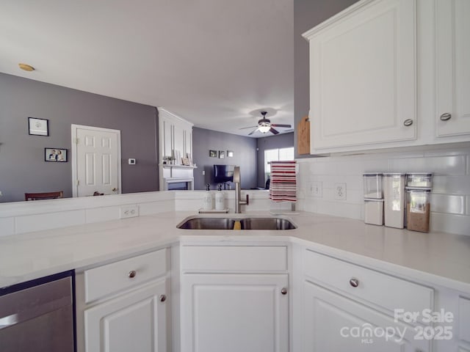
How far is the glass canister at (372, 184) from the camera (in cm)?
115.9
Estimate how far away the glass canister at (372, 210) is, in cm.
114.0
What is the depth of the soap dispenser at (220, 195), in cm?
160.3
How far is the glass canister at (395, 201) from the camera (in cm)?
107.4
